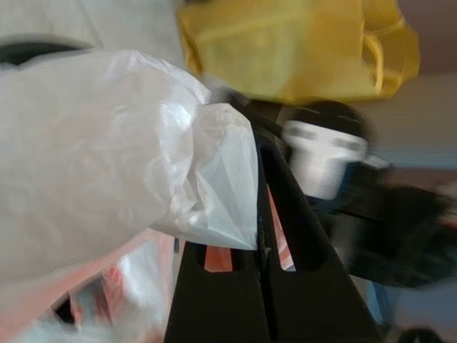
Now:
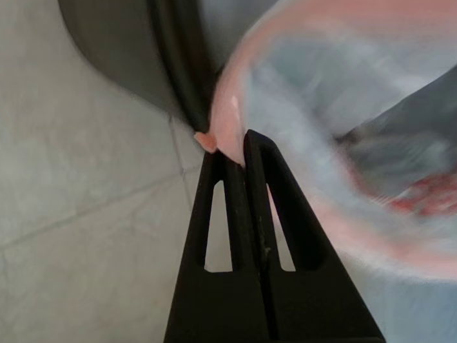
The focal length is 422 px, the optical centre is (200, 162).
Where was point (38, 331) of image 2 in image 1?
out of view
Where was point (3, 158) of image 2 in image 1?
out of view
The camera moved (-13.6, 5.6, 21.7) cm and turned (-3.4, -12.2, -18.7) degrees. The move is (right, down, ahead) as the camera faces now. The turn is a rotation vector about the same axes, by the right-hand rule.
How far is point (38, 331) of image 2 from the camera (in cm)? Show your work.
Same point in image 1: out of view, so can't triangulate
Depth by eye: about 44.0 cm
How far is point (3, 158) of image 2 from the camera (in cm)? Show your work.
Same point in image 1: out of view, so can't triangulate
Depth by eye: about 38.7 cm
